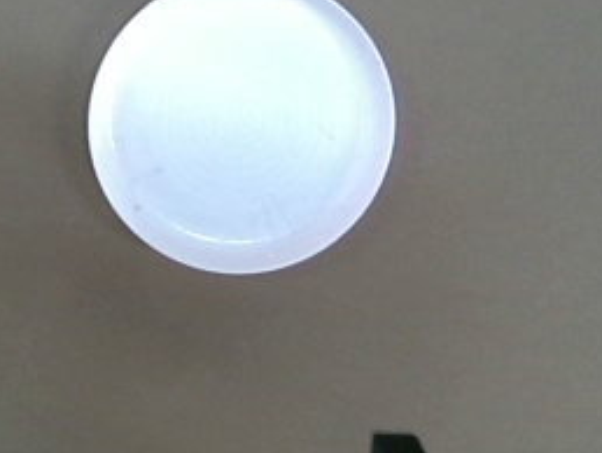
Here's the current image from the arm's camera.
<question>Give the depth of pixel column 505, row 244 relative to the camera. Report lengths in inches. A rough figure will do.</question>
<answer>Pixel column 505, row 244 sits about 24 inches away.</answer>
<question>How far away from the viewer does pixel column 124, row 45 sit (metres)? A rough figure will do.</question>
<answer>Close to 0.53 metres.</answer>
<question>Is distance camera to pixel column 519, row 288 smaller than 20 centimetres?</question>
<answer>no</answer>
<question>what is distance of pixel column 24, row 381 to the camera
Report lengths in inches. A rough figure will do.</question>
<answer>About 23 inches from the camera.</answer>
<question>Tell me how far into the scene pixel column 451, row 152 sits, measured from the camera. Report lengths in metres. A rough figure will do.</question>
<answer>Close to 0.59 metres.</answer>
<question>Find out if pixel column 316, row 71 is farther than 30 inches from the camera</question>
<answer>no</answer>
